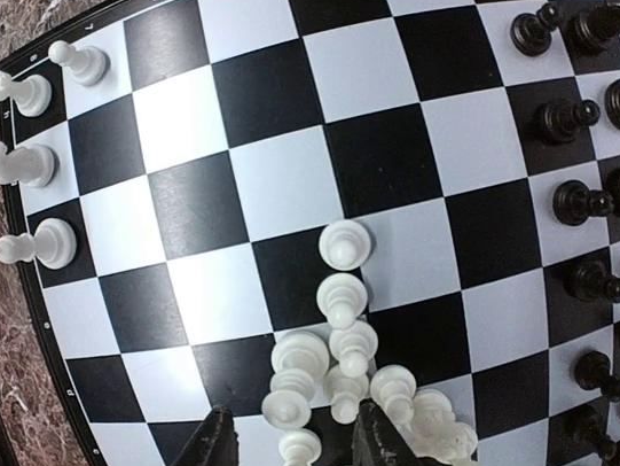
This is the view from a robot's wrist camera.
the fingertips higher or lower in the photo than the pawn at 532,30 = Lower
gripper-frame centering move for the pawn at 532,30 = Right by 3.1 inches, up by 4.0 inches
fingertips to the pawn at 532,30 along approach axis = 2.3 inches
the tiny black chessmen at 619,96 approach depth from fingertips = 2.0 inches
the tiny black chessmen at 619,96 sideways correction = Right by 4.5 inches
